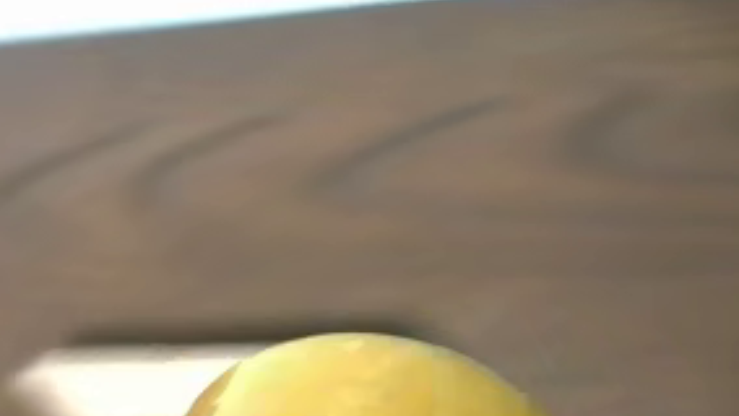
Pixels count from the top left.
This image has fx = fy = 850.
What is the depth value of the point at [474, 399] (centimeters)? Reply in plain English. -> The photo places the point at [474, 399] at a depth of 8.5 centimeters.
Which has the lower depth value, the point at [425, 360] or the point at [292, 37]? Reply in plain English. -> Of the point at [425, 360] and the point at [292, 37], nearest the camera position is the point at [425, 360].
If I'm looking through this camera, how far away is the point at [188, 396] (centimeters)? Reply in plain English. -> The photo places the point at [188, 396] at a depth of 45.0 centimeters.
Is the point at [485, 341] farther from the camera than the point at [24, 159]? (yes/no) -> no
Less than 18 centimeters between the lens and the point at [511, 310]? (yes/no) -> no
